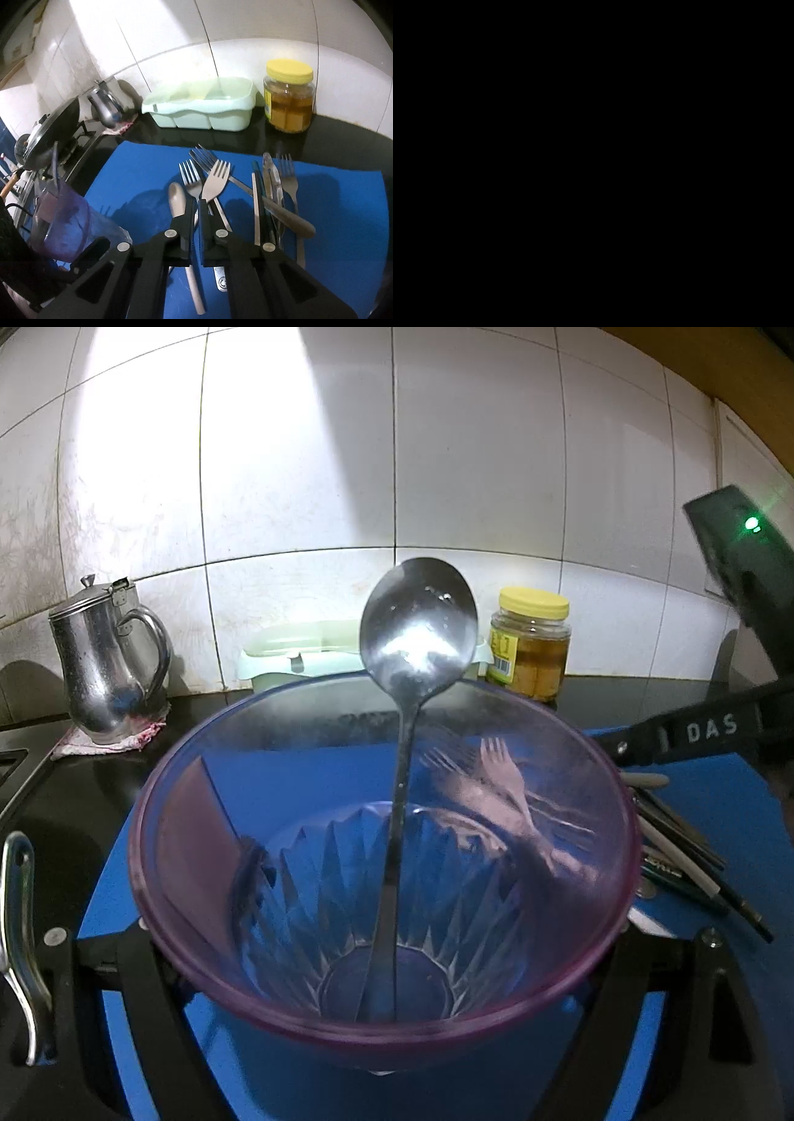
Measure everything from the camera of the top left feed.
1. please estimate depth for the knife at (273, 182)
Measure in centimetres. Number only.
17.5
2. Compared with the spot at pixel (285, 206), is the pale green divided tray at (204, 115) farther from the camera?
Yes.
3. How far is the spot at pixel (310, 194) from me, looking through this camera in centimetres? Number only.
15.1
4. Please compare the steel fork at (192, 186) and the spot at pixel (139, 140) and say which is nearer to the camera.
steel fork at (192, 186)
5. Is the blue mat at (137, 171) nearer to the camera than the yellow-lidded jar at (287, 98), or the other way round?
yellow-lidded jar
